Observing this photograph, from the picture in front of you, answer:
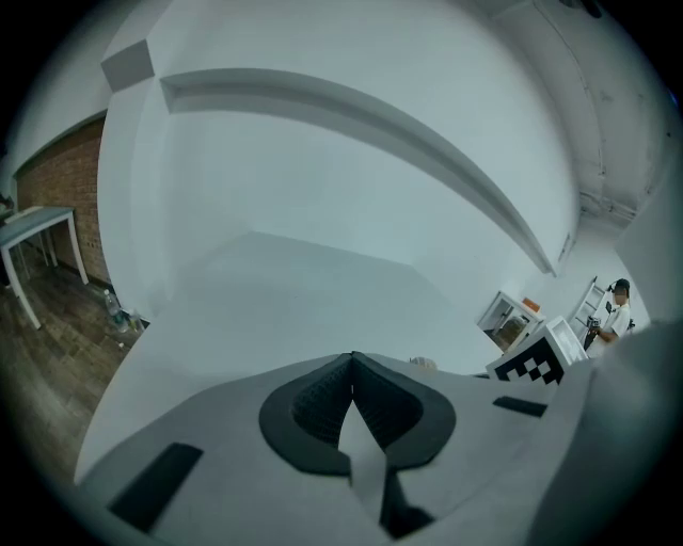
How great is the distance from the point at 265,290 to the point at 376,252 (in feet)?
2.35

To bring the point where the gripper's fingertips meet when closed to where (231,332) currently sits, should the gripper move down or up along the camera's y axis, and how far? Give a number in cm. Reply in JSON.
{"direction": "down", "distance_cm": 5.6}

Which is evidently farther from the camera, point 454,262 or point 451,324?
point 454,262

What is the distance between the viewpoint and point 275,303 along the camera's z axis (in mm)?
369

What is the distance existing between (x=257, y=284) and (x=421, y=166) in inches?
38.29

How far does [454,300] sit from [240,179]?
1.86 meters

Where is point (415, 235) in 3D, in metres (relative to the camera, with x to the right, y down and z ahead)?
(0.437, -0.243, 0.961)

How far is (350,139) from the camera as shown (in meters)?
0.64

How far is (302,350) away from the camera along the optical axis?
28.0 cm

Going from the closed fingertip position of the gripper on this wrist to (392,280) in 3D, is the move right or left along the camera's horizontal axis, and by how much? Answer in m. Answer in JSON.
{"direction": "right", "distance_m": 0.202}

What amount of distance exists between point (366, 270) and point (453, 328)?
1.430ft

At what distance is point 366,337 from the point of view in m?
0.36

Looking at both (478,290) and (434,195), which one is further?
(478,290)

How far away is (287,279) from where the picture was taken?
47.8 centimetres

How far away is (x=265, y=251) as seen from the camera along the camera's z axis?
0.60 metres

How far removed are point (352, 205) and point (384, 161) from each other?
0.29 m

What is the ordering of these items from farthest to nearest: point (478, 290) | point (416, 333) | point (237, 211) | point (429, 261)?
point (478, 290)
point (429, 261)
point (237, 211)
point (416, 333)

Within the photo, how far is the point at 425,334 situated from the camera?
0.44 meters

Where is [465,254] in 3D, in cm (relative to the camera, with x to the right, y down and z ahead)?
(96.2, -15.4, 112.7)

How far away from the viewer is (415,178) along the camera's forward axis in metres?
0.79

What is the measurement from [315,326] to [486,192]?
1397 millimetres

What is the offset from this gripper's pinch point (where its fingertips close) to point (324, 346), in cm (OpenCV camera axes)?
(-5.1, 9.3, 19.6)

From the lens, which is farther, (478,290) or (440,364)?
(478,290)

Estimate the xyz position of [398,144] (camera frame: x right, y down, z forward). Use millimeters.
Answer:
(269, -670, 683)

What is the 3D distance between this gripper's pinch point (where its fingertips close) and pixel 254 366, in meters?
0.21

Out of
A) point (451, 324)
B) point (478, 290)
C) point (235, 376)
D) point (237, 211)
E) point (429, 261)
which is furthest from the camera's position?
point (478, 290)

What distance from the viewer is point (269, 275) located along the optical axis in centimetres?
46.5
